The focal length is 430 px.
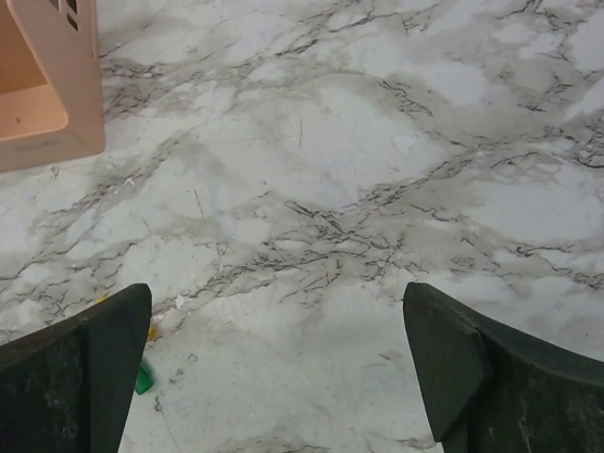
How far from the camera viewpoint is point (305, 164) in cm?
28.4

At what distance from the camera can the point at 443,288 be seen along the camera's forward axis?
0.855 feet

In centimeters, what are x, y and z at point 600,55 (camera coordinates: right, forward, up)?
(19.3, 28.0, 11.0)

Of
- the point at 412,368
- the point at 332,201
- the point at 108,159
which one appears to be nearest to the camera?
the point at 412,368

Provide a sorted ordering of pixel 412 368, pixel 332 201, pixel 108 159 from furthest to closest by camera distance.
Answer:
pixel 108 159 > pixel 332 201 > pixel 412 368

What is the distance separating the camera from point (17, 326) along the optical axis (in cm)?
28.1

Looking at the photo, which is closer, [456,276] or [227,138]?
[456,276]

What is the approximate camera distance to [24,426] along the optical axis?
76mm

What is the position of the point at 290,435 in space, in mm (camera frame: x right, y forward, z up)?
(-7, 252, -125)

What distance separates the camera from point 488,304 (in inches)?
10.10

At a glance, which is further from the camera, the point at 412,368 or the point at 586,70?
the point at 586,70

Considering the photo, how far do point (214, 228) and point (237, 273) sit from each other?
0.034 meters

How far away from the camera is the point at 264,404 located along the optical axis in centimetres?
25.7

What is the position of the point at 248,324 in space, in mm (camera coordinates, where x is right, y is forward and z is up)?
(-34, 267, -62)

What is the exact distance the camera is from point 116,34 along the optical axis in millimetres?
317

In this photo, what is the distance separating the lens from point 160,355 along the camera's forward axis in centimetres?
26.9

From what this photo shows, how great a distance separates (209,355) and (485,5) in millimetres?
296

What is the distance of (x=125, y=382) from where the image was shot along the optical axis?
123mm

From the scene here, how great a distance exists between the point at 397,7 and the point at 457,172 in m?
0.125

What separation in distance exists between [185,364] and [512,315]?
20.3 cm

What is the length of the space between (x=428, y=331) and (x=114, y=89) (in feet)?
0.931

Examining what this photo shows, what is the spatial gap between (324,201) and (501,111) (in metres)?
0.129
